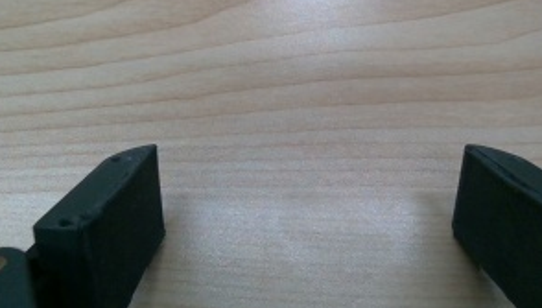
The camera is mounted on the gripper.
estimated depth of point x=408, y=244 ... 101 mm
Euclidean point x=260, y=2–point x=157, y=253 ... 92 mm
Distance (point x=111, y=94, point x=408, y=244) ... 96 mm
